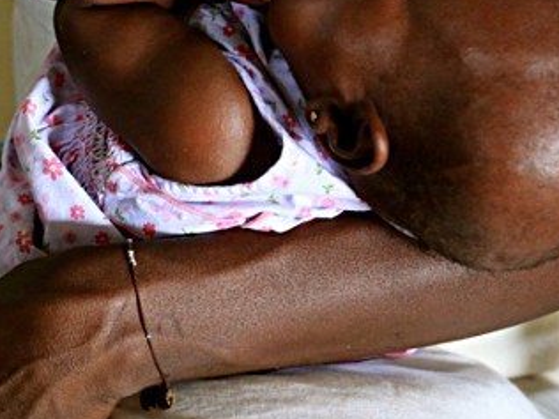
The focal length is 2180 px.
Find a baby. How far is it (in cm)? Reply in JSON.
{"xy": [324, 103], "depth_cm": 94.4}
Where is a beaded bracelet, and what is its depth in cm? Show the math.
Pixel: (158, 389)
Endpoints: (128, 239), (160, 409)
Size in pixels = sqrt((160 - 128)**2 + (409 - 239)**2) = 173 px
Actual size ~ 7.6 cm
Depth = focal length * actual size / size in pixels = 2180 * 7.6 / 173 = 95.8 cm
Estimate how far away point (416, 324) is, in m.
0.968
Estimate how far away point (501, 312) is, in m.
0.975
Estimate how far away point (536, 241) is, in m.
0.909
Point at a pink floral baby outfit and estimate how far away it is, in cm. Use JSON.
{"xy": [122, 190], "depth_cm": 100.1}
